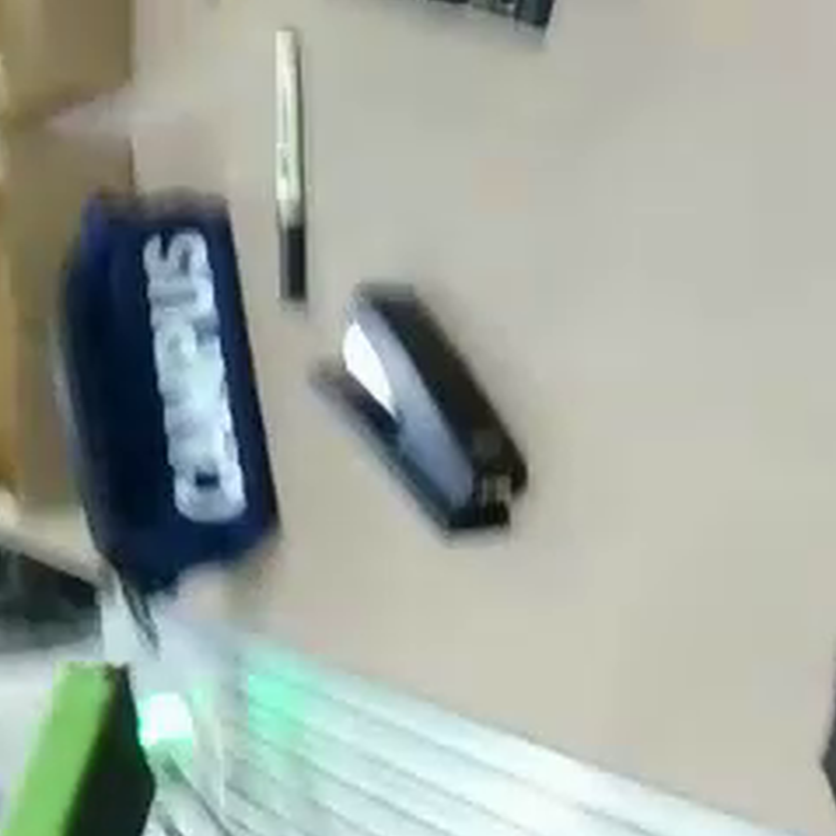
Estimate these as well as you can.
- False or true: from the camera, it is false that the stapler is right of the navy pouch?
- false
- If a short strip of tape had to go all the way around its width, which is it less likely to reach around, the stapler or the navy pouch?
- the navy pouch
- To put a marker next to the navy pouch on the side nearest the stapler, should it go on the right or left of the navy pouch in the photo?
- right
